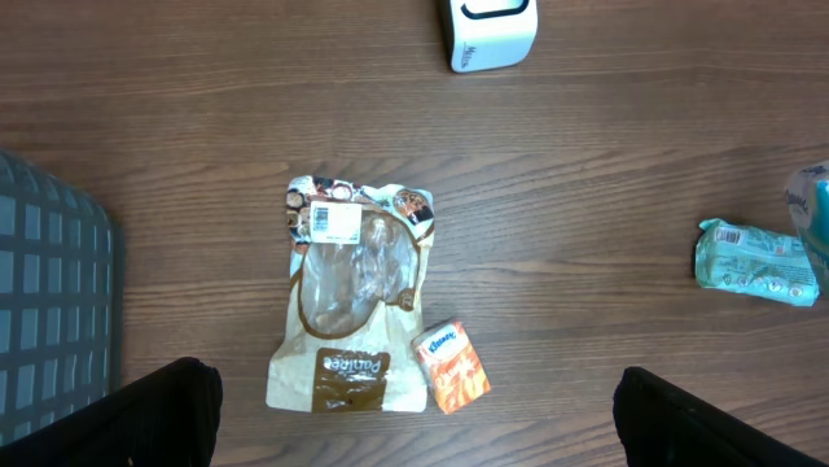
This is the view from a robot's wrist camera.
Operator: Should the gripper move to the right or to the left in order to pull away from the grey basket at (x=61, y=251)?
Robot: right
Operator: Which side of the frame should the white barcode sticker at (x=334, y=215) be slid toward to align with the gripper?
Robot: right
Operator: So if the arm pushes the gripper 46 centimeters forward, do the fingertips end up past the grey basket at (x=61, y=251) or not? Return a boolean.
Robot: True
